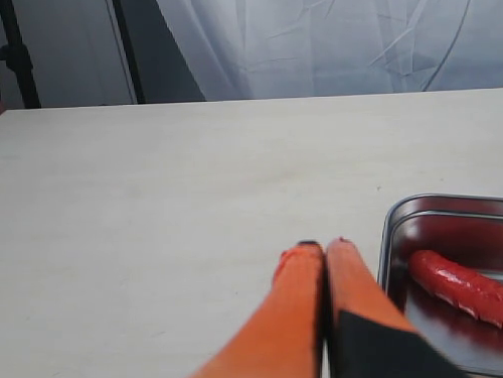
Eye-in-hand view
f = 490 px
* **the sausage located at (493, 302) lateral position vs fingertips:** 116 mm right.
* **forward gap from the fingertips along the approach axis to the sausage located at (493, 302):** 178 mm.
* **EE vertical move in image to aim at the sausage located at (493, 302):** Down.
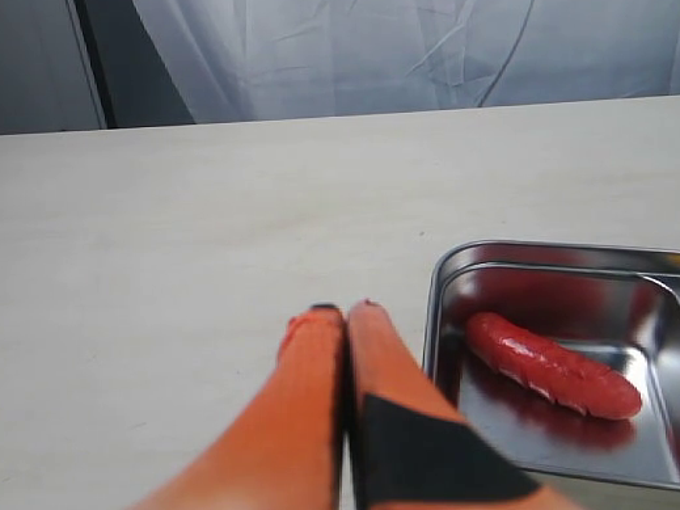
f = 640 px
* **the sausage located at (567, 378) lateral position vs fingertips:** 118 mm right.
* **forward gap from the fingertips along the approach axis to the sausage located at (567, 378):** 179 mm.
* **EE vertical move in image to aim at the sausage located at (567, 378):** Down.
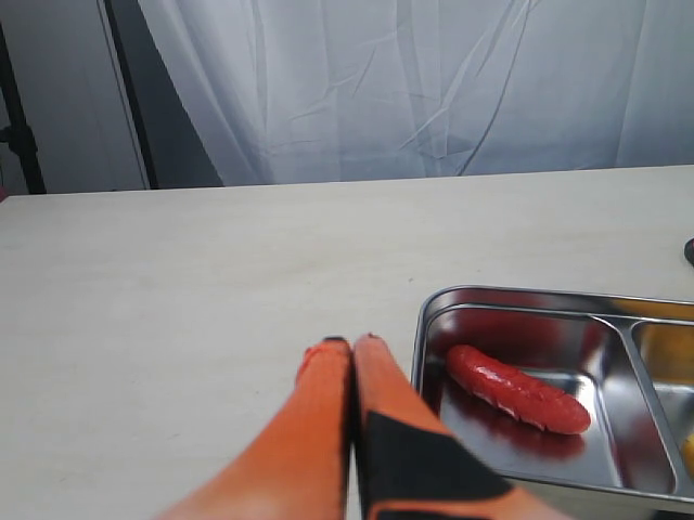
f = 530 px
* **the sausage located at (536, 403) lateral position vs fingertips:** 118 mm right.
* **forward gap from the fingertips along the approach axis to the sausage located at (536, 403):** 177 mm.
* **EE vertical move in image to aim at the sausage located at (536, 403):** Down.
